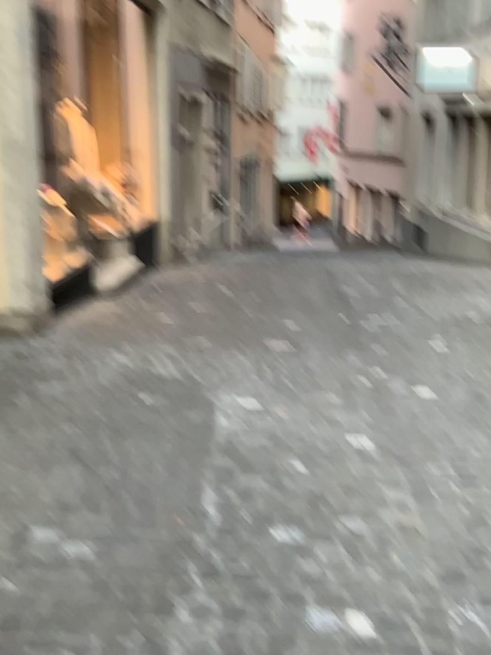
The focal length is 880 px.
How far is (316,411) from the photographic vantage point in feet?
14.9

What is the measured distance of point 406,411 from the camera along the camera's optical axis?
457 cm

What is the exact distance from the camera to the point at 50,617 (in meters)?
2.50

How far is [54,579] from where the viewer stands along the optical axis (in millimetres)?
2699

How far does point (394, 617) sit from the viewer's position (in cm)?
257

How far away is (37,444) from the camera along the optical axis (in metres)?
3.86

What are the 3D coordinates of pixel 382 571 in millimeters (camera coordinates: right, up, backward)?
(445, -795, -2835)

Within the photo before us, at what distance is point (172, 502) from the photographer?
331cm

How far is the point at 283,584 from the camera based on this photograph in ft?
8.96

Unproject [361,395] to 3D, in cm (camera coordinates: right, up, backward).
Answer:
(65, -38, -487)

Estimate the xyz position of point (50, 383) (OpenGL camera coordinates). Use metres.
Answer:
(-1.07, -0.31, -4.79)

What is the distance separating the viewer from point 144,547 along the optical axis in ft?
9.62
